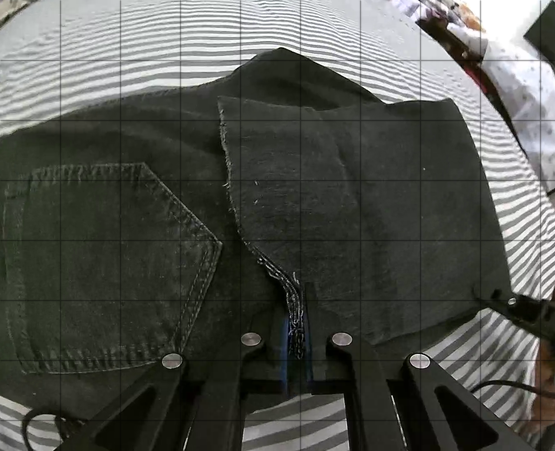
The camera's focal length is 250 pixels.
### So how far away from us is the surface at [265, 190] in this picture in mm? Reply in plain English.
The surface at [265, 190] appears at a camera distance of 131 mm.

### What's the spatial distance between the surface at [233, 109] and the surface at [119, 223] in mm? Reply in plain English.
The direct distance between the surface at [233, 109] and the surface at [119, 223] works out to 99 mm.

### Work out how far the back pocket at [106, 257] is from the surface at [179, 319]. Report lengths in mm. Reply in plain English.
The vector from the back pocket at [106, 257] to the surface at [179, 319] has a length of 46 mm.

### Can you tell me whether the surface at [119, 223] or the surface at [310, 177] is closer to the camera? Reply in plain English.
Of the surface at [119, 223] and the surface at [310, 177], the lower depth value goes to the surface at [119, 223].

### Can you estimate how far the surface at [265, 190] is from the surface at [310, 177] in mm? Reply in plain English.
Measured in 3D, the distance from the surface at [310, 177] to the surface at [265, 190] is 28 mm.

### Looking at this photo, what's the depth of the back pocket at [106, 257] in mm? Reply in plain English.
The camera's distance to the back pocket at [106, 257] comes out to 100 mm.

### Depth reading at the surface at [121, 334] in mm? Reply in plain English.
From where the picture was taken, the surface at [121, 334] is about 91 mm away.

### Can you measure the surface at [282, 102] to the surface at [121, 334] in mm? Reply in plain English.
The surface at [121, 334] lies at a distance from the surface at [282, 102] of about 175 mm.

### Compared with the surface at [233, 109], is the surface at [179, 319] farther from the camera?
No

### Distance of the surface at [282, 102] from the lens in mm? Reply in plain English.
The camera is separated from the surface at [282, 102] by 168 mm.

